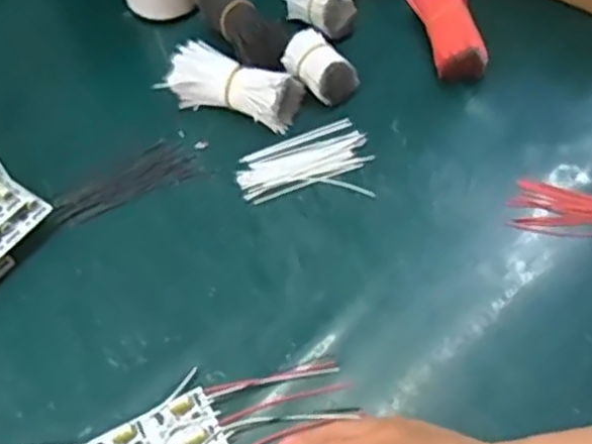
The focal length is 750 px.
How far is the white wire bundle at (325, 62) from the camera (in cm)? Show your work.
Endpoints: (290, 39), (350, 96)
Real size ≈ 6.2 cm
Size in pixels = √((350 - 290)² + (96 - 39)²) = 83 px
Distance from the camera = focal length · real size / size in pixels = 750 · 6.2 / 83 = 56.0 cm
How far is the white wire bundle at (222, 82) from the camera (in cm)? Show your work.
Endpoints: (170, 65), (296, 113)
Real size ≈ 9.9 cm
Size in pixels = √((296 - 170)² + (113 - 65)²) = 135 px
Distance from the camera = focal length · real size / size in pixels = 750 · 9.9 / 135 = 55.0 cm
